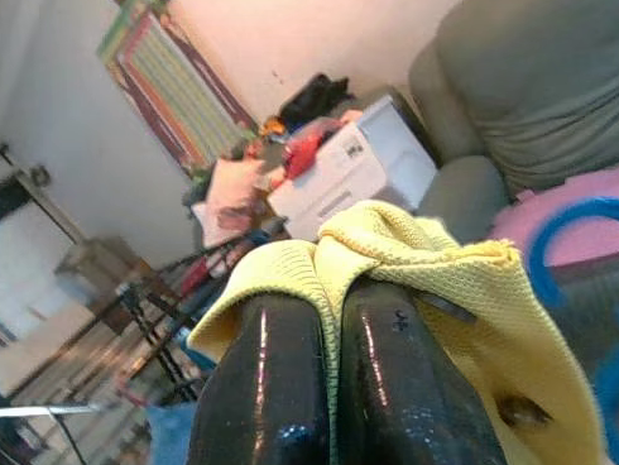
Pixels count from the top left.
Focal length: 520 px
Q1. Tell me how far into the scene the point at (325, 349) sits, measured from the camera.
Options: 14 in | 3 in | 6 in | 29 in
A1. 3 in

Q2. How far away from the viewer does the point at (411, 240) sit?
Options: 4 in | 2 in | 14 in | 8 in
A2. 4 in

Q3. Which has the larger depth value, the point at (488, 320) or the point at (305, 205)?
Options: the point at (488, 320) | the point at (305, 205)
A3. the point at (305, 205)

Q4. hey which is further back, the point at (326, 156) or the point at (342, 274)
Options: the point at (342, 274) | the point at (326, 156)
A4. the point at (326, 156)

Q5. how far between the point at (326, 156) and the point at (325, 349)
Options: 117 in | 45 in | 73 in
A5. 45 in

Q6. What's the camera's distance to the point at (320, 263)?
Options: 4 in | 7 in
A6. 4 in

